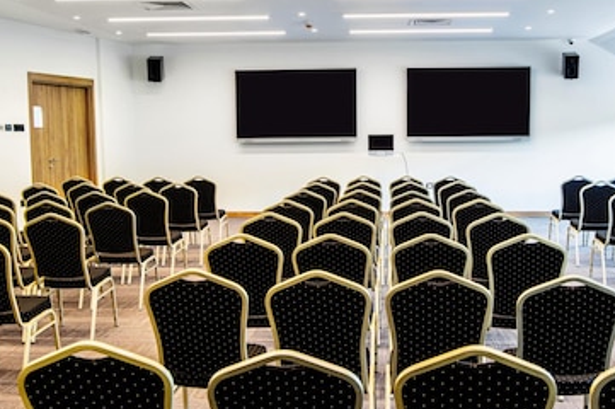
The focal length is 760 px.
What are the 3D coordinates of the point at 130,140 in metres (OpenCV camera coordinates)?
(-3.81, -1.37, 16.74)

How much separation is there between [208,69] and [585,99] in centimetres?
801

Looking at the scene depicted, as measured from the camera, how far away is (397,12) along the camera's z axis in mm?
12038

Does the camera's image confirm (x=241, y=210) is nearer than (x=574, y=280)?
No

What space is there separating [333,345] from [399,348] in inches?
13.2

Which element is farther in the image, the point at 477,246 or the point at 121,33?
the point at 121,33

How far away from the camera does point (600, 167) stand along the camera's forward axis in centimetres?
1587

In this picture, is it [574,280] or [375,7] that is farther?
[375,7]

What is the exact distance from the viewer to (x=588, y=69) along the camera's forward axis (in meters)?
15.8

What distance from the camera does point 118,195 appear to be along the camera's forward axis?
1046 centimetres

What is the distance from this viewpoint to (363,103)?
53.0 ft

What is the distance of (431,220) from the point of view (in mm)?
6130

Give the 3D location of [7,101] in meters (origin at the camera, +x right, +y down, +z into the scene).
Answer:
(-4.93, -1.69, 12.97)

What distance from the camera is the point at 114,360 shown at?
2504mm

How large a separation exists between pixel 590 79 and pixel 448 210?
8789mm

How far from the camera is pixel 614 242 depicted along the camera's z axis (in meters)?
8.37

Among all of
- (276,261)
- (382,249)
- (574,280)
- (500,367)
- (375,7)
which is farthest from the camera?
(375,7)

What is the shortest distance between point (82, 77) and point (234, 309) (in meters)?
12.4

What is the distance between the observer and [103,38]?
51.5 feet

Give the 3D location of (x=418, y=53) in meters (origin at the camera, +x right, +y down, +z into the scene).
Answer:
(2.33, -3.16, 15.93)

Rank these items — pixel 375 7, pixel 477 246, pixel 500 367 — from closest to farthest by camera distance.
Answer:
1. pixel 500 367
2. pixel 477 246
3. pixel 375 7

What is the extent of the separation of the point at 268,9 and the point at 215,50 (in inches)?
190

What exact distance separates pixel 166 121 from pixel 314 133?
327cm
